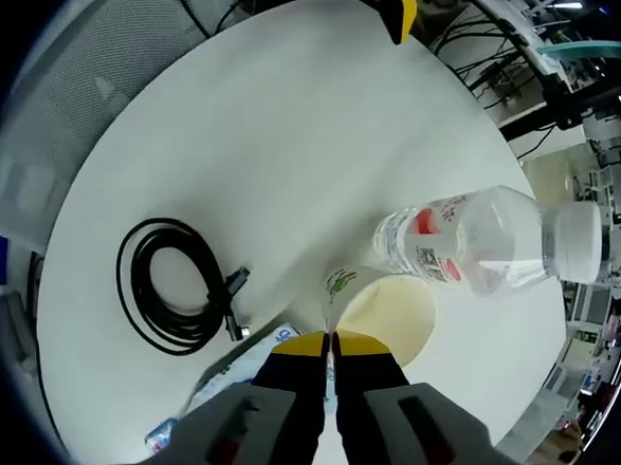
measured depth of pixel (435, 113) = 216 mm
measured depth of the desk at (251, 132) = 185 mm
measured depth of pixel (306, 254) = 189 mm
measured depth of pixel (445, 144) = 215 mm
measured depth of the bottle at (473, 243) = 81 mm
measured depth of pixel (338, 341) = 96 mm
the bottle at (473, 243) → the desk at (251, 132) length = 192 mm
